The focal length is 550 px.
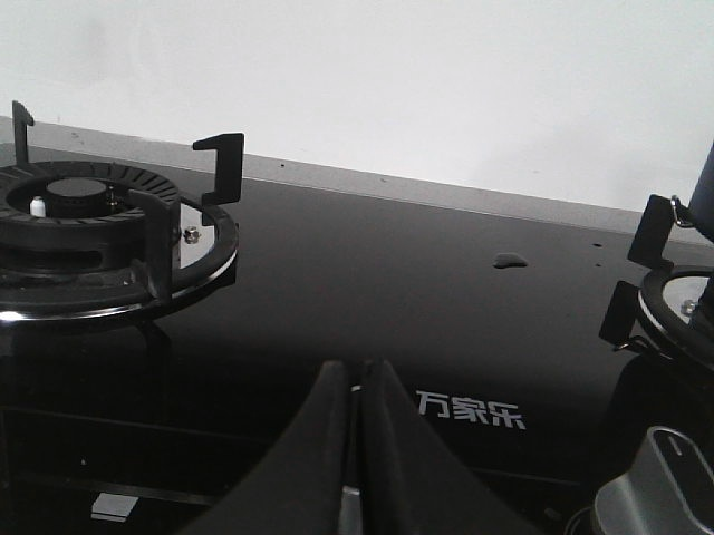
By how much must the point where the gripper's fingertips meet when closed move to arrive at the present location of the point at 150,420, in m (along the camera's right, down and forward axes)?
(-0.079, 0.034, 0.095)

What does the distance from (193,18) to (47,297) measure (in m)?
0.34

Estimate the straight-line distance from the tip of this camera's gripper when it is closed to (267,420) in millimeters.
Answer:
114

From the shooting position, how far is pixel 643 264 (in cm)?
39.0

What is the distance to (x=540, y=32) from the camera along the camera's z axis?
509mm

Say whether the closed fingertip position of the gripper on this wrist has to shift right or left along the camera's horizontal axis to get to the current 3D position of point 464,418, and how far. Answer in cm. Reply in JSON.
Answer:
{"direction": "right", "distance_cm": 4.6}

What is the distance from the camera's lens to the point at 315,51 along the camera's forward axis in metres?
0.52

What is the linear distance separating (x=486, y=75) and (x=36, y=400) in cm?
45.5

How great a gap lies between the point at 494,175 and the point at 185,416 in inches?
16.87

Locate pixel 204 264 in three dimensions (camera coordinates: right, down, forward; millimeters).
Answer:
(-86, 11, 311)

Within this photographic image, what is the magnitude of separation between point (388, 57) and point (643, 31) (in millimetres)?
232

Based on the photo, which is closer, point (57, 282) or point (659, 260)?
point (57, 282)

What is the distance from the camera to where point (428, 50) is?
20.41 inches

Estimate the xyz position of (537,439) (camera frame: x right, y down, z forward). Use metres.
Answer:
(0.074, 0.080, 0.229)

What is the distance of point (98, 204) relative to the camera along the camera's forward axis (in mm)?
312

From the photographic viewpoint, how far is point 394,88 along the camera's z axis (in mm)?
533

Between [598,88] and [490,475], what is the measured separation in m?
0.43

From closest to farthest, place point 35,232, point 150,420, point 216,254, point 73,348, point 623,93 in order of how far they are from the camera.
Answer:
point 150,420
point 73,348
point 35,232
point 216,254
point 623,93

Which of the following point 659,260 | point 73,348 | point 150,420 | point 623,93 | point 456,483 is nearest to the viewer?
point 456,483

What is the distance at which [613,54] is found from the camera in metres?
0.52

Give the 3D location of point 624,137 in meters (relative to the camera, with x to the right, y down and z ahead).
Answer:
(0.262, -0.106, 0.544)

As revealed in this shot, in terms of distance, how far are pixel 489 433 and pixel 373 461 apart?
0.16 meters

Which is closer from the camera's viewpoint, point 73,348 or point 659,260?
point 73,348

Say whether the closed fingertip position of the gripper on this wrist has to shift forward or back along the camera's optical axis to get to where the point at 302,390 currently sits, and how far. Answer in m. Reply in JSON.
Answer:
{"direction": "forward", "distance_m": 0.121}

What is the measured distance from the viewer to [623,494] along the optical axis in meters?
0.18

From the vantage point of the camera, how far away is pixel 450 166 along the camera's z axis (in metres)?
0.56

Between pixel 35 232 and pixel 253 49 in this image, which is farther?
pixel 253 49
